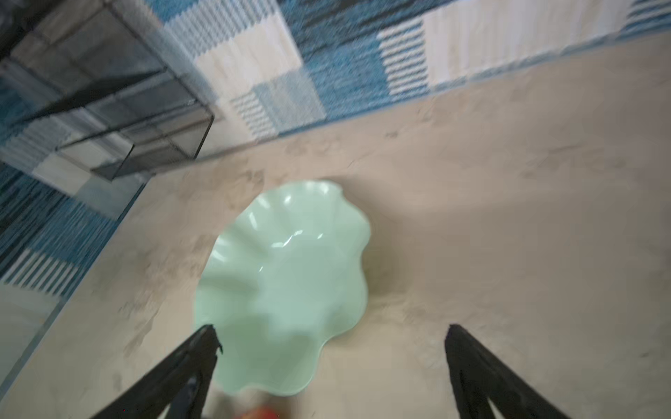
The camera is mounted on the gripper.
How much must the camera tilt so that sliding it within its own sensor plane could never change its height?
41 degrees
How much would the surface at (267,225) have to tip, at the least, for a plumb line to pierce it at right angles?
53 degrees
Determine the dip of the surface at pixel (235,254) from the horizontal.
54 degrees
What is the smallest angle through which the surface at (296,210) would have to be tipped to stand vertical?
37 degrees
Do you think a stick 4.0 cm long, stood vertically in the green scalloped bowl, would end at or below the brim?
Yes
